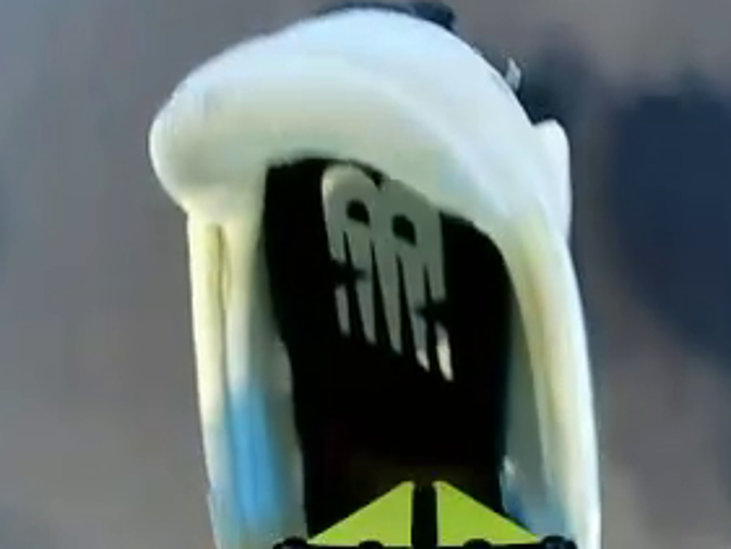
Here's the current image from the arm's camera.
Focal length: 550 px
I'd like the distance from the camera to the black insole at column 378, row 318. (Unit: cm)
13.9 centimetres
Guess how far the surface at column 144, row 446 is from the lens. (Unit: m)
0.211 metres
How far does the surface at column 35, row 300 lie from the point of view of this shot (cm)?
21.0 centimetres
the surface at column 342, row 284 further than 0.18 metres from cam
no
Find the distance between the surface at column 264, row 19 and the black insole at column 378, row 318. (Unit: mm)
112 millimetres
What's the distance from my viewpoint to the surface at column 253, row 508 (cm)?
10.9 centimetres
